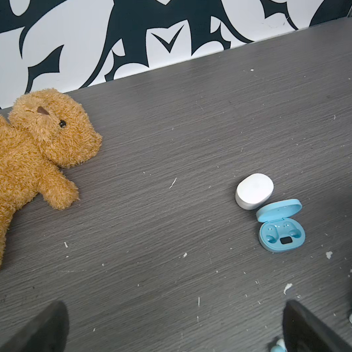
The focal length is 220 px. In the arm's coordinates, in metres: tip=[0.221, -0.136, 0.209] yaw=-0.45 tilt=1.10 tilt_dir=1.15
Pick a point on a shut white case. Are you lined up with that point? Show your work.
Shut white case: pixel (254, 190)
Where the gripper would land if lowered straight down: (182, 345)
Gap right in the image ~ 0.115 m
Gap up in the image ~ 0.176 m
Image right, in the arm's axes = (cos(yaw), sin(yaw)) = (cos(-0.45), sin(-0.45)) = (0.900, -0.435)
Image up, in the arm's axes = (-sin(yaw), cos(yaw)) = (0.435, 0.900)
Move = gap right * image right + gap up * image up = 0.115 * (0.900, -0.435) + 0.176 * (0.435, 0.900) = (0.180, 0.108) m
Goal = tip + move = (0.221, -0.136) + (0.180, 0.108) = (0.401, -0.028) m
Distance to move = sqrt(0.180**2 + 0.108**2) = 0.210 m
Lined up (within 0.02 m)? 0.210 >= 0.02, so no
